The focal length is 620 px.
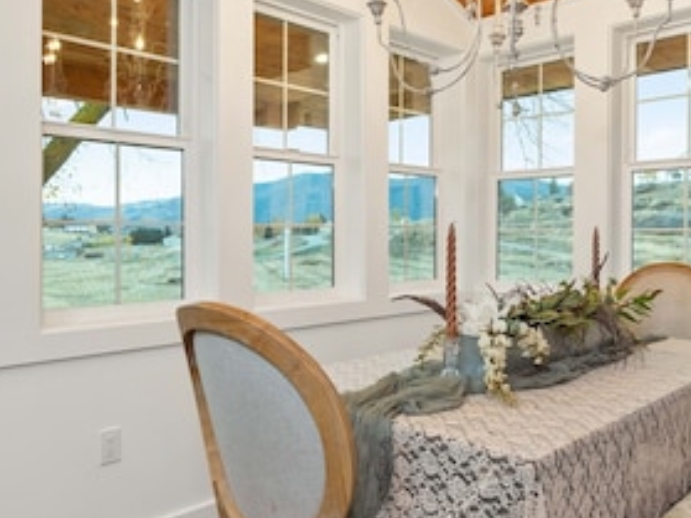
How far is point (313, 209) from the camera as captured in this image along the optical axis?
336 centimetres

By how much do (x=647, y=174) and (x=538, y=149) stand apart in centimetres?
74

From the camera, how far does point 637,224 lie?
3351 millimetres

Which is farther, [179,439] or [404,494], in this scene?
[179,439]

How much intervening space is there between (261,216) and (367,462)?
1886mm

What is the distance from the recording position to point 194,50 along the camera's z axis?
9.12 ft

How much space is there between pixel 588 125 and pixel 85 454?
2927 millimetres

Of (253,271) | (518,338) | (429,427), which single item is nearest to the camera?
(429,427)

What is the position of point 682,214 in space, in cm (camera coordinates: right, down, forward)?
(183, -24, 317)

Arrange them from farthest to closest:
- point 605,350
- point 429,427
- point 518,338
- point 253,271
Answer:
point 253,271, point 605,350, point 518,338, point 429,427

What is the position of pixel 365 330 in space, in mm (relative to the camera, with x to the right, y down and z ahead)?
(126, 383, 3371)

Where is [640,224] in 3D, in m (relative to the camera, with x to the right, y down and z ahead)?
(1.67, -0.20, 3.34)

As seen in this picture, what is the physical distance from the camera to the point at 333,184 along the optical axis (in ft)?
11.2

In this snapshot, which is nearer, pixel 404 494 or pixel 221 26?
pixel 404 494

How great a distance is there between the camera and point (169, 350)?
2.64m

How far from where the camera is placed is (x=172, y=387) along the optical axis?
2.64 m

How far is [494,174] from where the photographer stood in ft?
13.4

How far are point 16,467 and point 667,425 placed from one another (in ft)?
6.92

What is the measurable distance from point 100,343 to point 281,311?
830 millimetres

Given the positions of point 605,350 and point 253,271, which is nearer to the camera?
point 605,350

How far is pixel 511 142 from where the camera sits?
401cm

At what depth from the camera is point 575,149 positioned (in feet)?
11.2

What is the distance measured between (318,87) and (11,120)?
5.18ft
